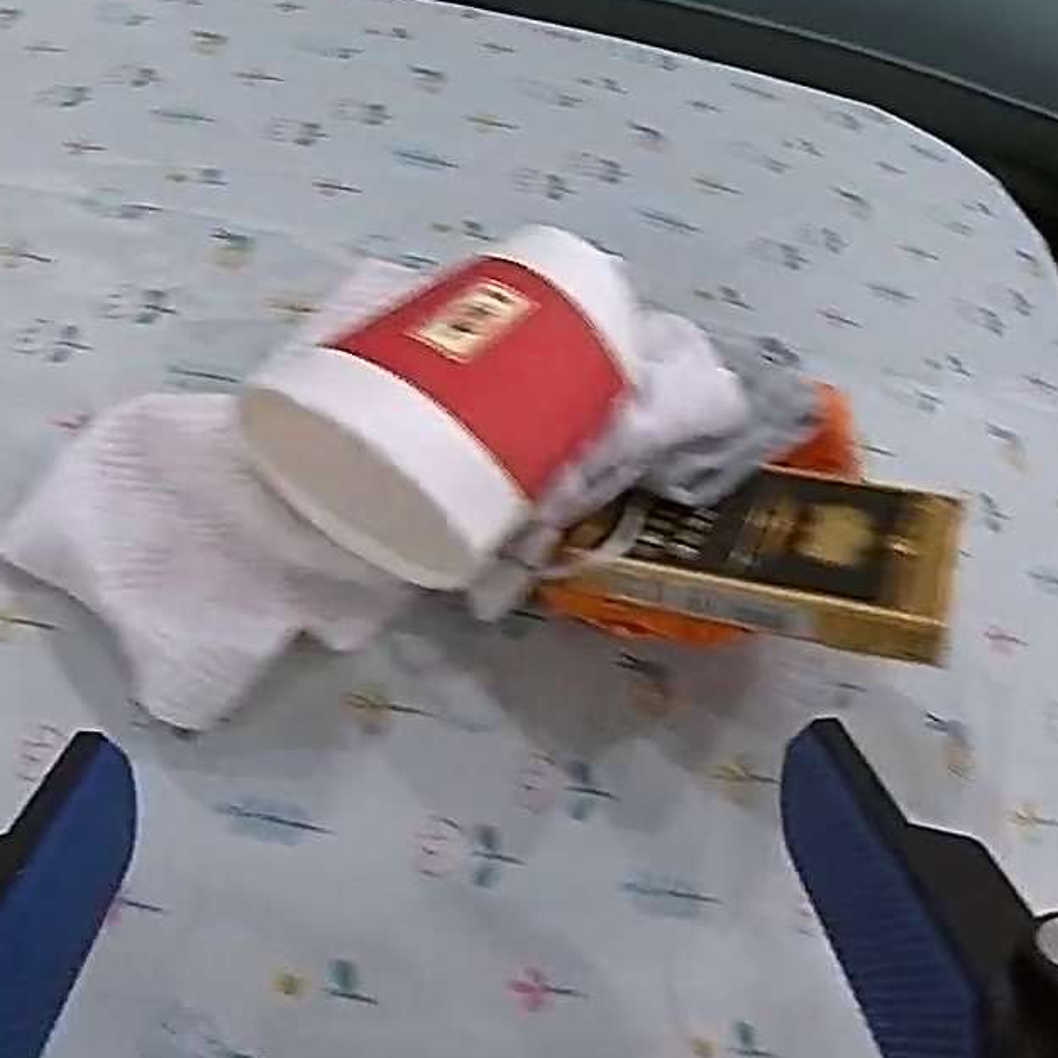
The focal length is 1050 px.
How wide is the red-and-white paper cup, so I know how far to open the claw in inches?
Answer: 2.2
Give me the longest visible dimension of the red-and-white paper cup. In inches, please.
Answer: 3.8
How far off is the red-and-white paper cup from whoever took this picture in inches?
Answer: 8.5
